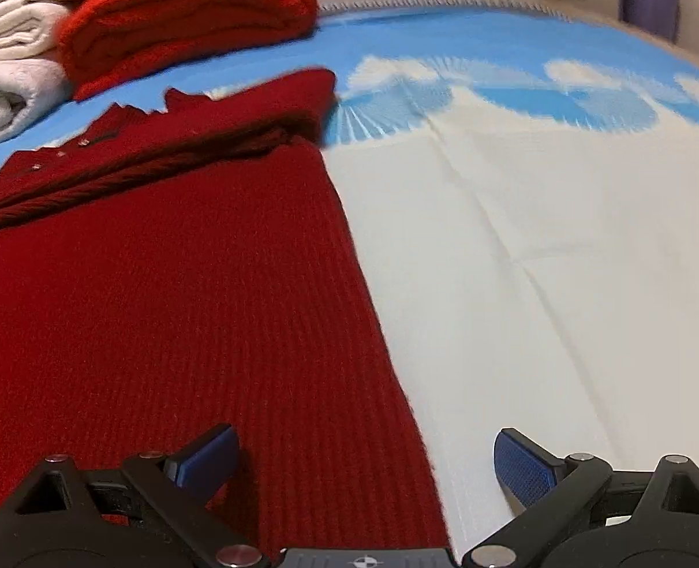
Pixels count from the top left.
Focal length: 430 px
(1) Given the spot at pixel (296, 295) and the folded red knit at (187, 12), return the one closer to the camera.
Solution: the spot at pixel (296, 295)
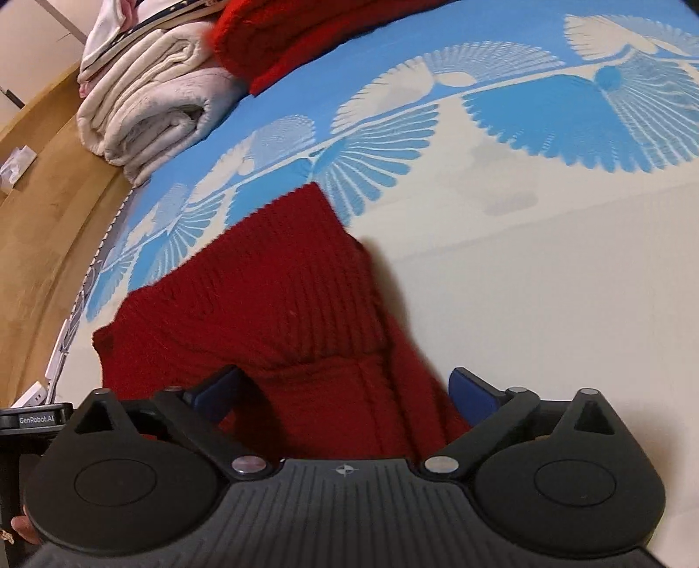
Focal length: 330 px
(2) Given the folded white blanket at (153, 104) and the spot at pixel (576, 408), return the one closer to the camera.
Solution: the spot at pixel (576, 408)
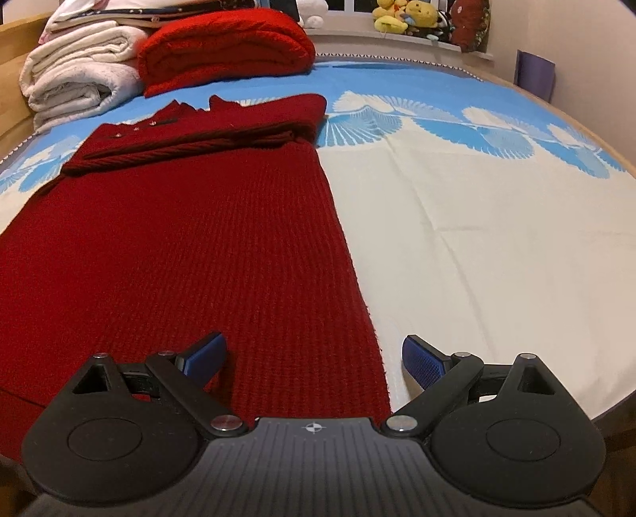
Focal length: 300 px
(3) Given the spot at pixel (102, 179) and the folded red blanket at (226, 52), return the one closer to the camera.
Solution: the spot at pixel (102, 179)
